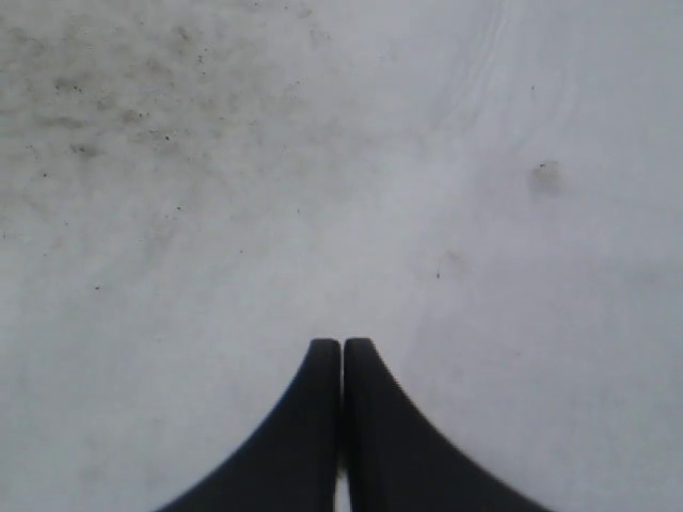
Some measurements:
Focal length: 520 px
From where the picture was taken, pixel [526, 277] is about 21 centimetres away.
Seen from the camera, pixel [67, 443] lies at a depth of 17 centimetres.
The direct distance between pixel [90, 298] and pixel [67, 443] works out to 5 centimetres.
